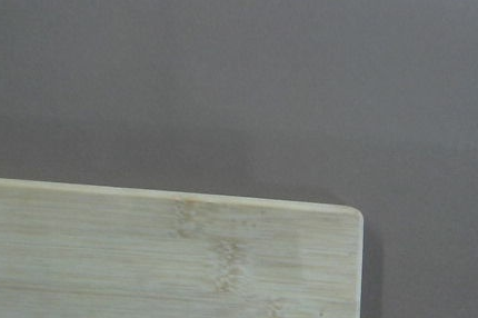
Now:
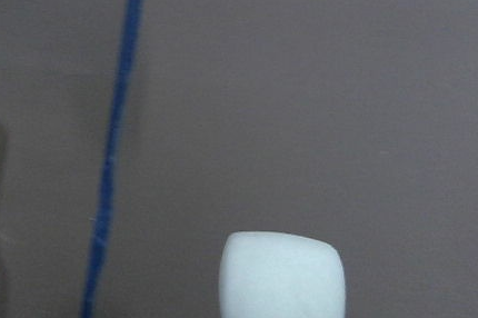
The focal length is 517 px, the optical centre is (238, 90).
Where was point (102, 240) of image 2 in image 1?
out of view
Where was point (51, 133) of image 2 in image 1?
[443, 236]
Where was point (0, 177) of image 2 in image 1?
[378, 307]
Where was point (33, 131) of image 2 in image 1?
[418, 234]
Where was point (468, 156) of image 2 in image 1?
out of view
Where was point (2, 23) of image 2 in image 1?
[354, 82]
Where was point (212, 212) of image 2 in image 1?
out of view
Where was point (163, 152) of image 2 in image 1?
out of view
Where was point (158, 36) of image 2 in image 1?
out of view
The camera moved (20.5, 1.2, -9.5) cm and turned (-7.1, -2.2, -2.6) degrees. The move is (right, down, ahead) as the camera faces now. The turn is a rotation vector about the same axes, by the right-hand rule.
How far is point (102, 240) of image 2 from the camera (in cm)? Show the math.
Match in image 1: out of view, so can't triangulate
Estimated depth ≈ 31.2 cm
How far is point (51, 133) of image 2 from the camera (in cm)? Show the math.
Match in image 1: (443, 236)
Lens distortion: small
Without the rotation = (443, 236) rotated by (7.1, 2.2, 2.6) degrees = (455, 180)
Disparity in x = 455 − 51 = 404 px
Pixels from centre = 455 − 238 = 217 px
Depth = (focal length × move right − pixels from centre × move ahead) ÷ disparity = (517 × 20.5 − 217 × (-9.5)) ÷ 404 = (10598.5 − (-2061.5)) ÷ 404 = 12660 ÷ 404 = 31.3 cm
